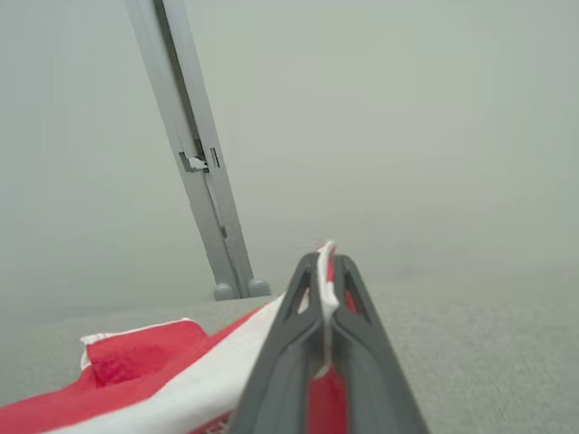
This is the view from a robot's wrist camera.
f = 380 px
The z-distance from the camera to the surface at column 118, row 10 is 60 centimeters.
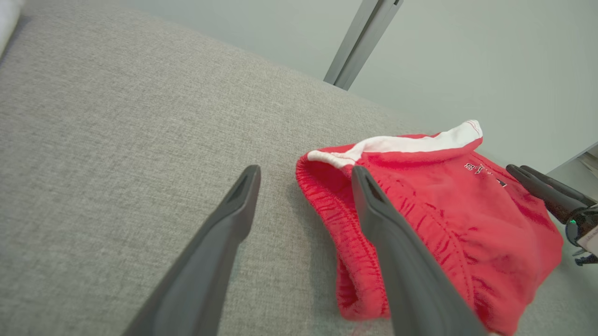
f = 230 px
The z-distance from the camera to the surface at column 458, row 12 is 49 centimeters.
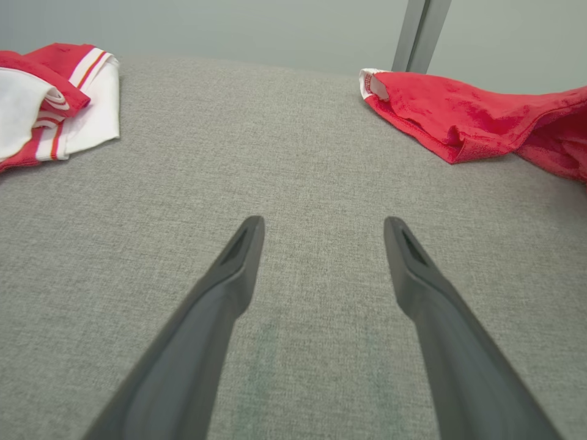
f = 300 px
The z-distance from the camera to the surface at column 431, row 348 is 7 centimeters.
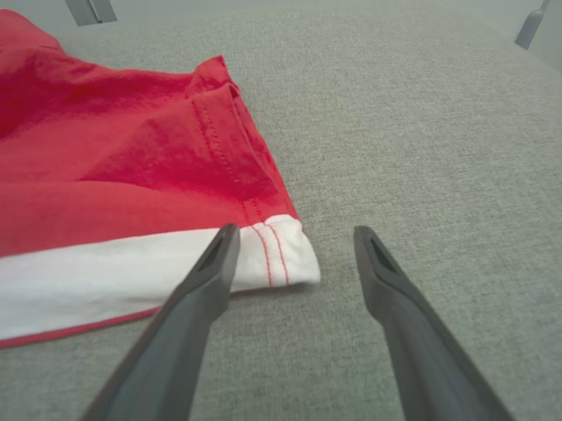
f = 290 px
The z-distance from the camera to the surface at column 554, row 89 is 19 centimeters.
